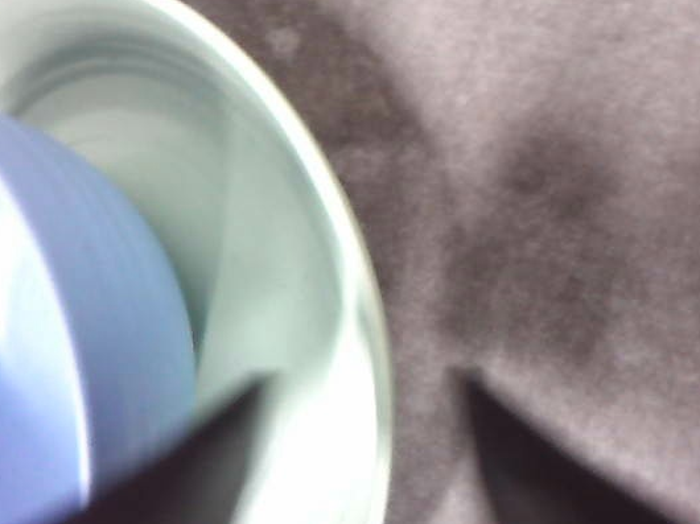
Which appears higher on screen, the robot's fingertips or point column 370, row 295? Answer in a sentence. In the image, point column 370, row 295 appears higher than the robot's fingertips.
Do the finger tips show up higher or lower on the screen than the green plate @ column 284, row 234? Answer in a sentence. In the shot, the finger tips appear lower than the green plate @ column 284, row 234.
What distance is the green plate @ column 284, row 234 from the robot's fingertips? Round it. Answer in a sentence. The separation between the fingertips and the green plate @ column 284, row 234 measures 5 centimeters.
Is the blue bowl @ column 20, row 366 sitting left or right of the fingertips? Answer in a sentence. The blue bowl @ column 20, row 366 is positioned to the gripper's left.
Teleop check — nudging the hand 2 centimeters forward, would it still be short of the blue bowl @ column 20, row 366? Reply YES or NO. YES.
